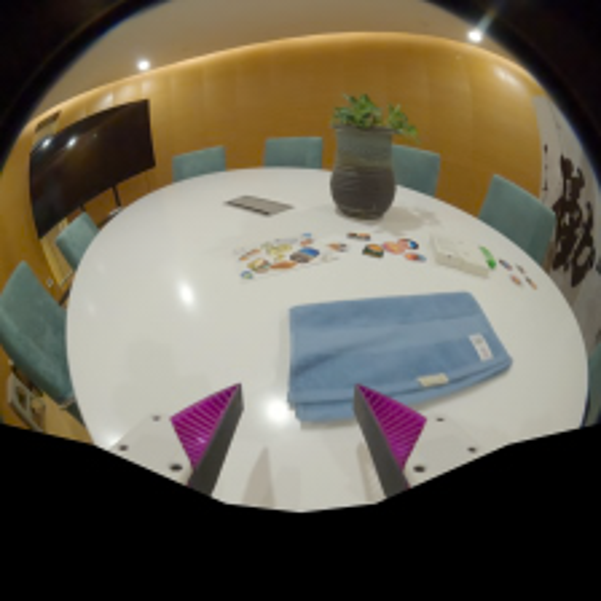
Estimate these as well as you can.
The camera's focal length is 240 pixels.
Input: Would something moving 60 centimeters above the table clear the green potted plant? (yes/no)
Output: Yes.
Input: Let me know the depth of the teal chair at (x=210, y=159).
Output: Approximately 164.1 centimeters.
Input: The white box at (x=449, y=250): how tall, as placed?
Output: Approximately 3.0 centimeters.
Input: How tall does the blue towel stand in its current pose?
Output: Approximately 2.5 centimeters.
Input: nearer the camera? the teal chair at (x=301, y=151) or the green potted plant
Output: The green potted plant.
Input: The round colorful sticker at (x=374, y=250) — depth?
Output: Approximately 51.4 centimeters.
